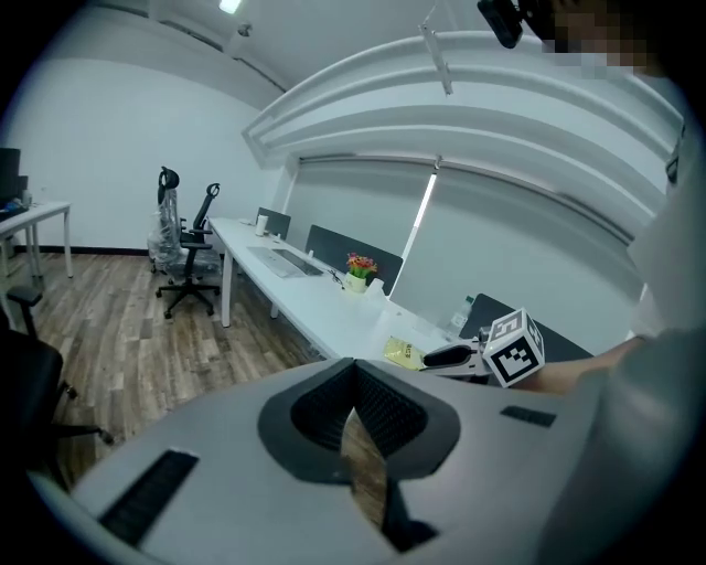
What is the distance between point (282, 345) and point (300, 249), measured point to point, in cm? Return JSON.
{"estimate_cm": 108.4}
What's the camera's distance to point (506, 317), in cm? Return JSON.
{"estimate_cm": 20.2}
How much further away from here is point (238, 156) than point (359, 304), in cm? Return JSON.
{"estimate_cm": 111.1}
